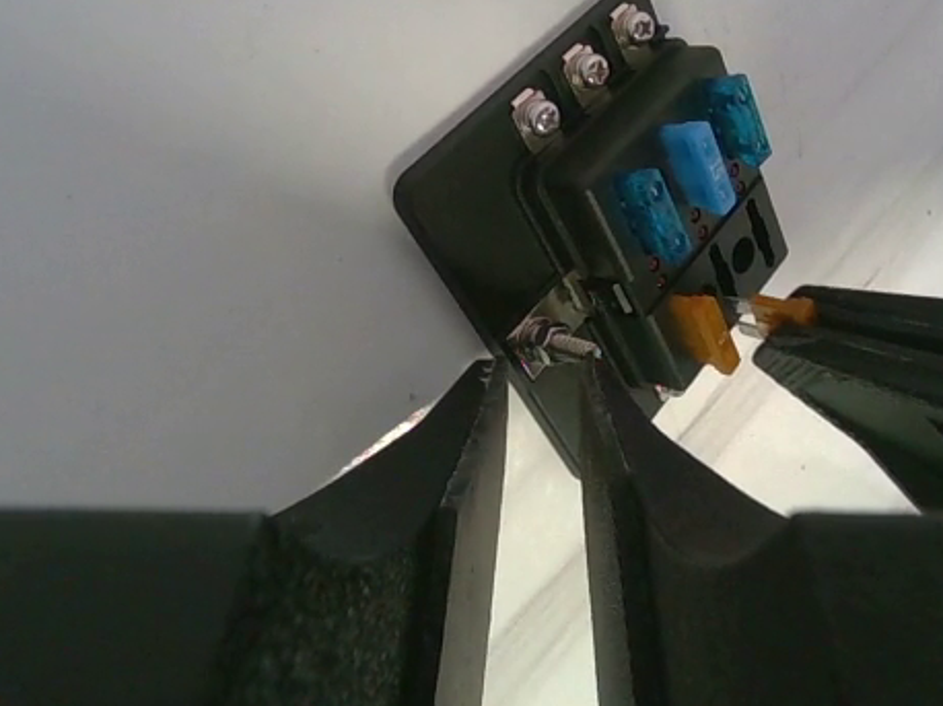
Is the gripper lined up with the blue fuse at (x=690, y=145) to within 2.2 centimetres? Nope
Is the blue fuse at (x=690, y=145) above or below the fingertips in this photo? Above
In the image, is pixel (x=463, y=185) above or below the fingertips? Above
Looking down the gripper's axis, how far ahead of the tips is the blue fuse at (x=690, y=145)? 2.2 centimetres
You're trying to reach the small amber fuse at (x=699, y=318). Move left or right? Right
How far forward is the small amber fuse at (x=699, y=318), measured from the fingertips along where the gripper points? 0.7 centimetres
